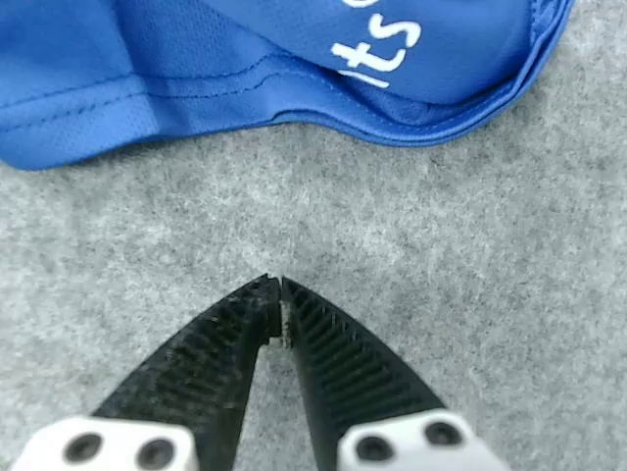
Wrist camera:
Is point <356, 441> at a shallower depth than point <543, 185>? Reply YES or NO.
YES.
i need the depth for point <156, 250>
In cm, please. Roughly is fine.
13 centimetres, roughly.
what depth is point <145, 225> at
In cm, please. Roughly is fine.
Roughly 13 centimetres.
Range to point <392, 248>, in cm? Roughly is fine.
Looks like 14 centimetres.
Please tell me the depth of point <156, 308> as seen from the camera. In cm, please. Roughly is fine.
Around 13 centimetres.
Point <217, 111> — depth, in cm? Roughly is fine.
13 centimetres or so.
